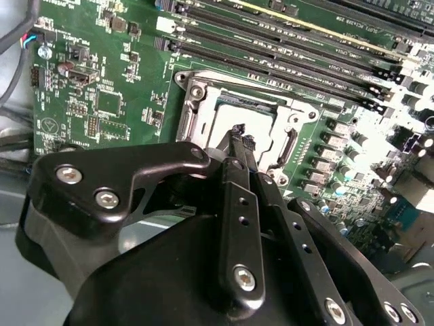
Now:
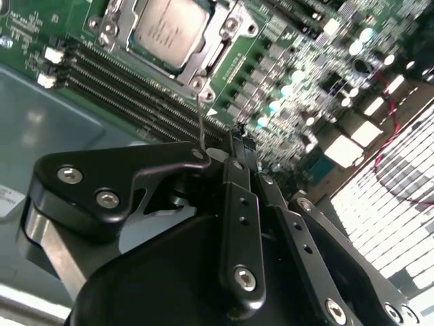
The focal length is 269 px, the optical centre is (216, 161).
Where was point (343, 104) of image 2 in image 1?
[420, 155]
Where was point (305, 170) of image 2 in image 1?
[390, 217]
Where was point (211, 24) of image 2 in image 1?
[275, 124]
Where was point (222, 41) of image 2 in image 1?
[288, 134]
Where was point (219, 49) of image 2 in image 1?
[286, 141]
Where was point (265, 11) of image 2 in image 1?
[321, 98]
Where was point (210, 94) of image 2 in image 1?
[283, 178]
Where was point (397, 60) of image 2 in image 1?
out of view
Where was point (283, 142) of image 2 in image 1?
[362, 199]
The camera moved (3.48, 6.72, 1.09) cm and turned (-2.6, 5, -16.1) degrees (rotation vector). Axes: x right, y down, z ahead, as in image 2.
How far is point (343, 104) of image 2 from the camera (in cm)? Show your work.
In image 1: (420, 155)
Lens distortion: small
Corrected for the turn = (420, 155) rotated by (2.6, -5, 16.1) degrees = (381, 194)
Parallax in y = 194 - 104 = 90 px
Pixels from centre = 194 - 161 = 33 px
Depth = (focal length * move down - pixels from centre * move ahead) / parallax = (269 * 6.72 - 33 * 1.09) / 90 = (1807.68 - 35.97) / 90 = 1771.71 / 90 = 19.7 cm
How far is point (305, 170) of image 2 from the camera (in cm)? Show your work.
In image 1: (390, 217)
Lens distortion: small
Corrected for the turn = (390, 217) rotated by (2.6, -5, 16.1) degrees = (338, 242)
Parallax in y = 242 - 170 = 72 px
Pixels from centre = 242 - 161 = 81 px
Depth = (focal length * move down - pixels from centre * move ahead) / parallax = (269 * 6.72 - 81 * 1.09) / 72 = (1807.68 - 88.29) / 72 = 1719.39 / 72 = 23.9 cm
